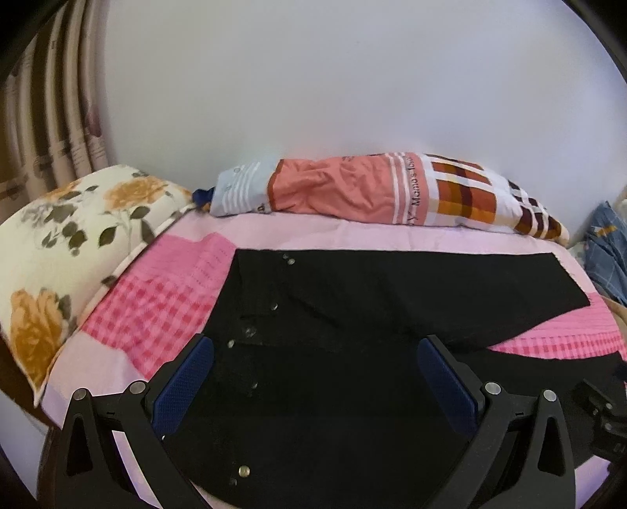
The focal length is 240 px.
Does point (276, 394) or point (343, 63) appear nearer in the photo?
point (276, 394)

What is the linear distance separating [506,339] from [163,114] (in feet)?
3.33

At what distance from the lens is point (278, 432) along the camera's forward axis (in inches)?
7.03

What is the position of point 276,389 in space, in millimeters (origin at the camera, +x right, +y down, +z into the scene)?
(-37, 121, 208)

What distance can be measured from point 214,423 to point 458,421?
0.21m

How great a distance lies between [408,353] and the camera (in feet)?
0.82

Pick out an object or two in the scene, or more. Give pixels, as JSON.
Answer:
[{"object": "curtain", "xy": [51, 117]}, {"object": "floral pillow", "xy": [71, 255]}]

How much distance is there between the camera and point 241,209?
1.735ft

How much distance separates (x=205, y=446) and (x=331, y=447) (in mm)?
117

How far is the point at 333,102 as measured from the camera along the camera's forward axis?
0.50 metres

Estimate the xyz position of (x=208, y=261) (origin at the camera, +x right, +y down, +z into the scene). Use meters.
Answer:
(-0.185, -0.005, 0.395)

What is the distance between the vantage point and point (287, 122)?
0.55 metres

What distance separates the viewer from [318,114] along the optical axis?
528mm

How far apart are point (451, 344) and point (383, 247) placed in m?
0.24

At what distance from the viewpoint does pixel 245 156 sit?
0.63 metres

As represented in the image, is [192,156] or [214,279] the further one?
[192,156]

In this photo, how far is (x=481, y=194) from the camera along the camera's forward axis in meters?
0.45

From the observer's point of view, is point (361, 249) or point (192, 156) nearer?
point (361, 249)
